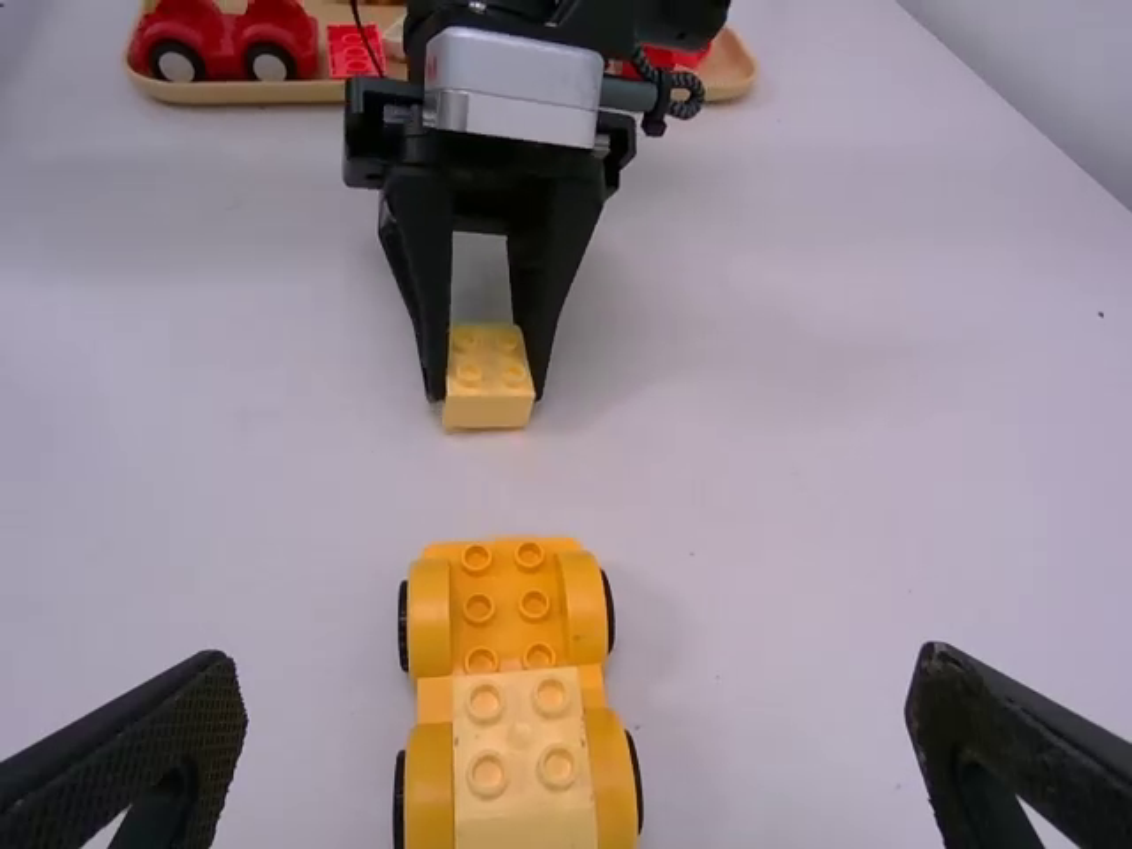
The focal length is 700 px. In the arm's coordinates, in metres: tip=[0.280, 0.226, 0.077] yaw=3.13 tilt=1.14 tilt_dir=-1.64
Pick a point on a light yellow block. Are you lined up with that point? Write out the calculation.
Light yellow block: pixel (524, 752)
Going straight down, the gripper lands at: (535, 807)
Gap right in the image ~ -0.003 m
Gap up in the image ~ 0.011 m
Image right, in the arm's axes = (cos(yaw), sin(yaw)) = (cos(3.13), sin(3.13)) = (-1.000, 0.012)
Image up, in the arm's axes = (-sin(yaw), cos(yaw)) = (-0.012, -1.000)
Move = gap right * image right + gap up * image up = -0.003 * (-1.000, 0.012) + 0.011 * (-0.012, -1.000) = (0.003, -0.011) m
Goal = tip + move = (0.280, 0.226) + (0.003, -0.011) = (0.283, 0.215) m
Distance to move = sqrt(0.003**2 + (-0.011)**2) = 0.011 m
Lined up (within 0.02 m)? 0.011 < 0.02, so yes
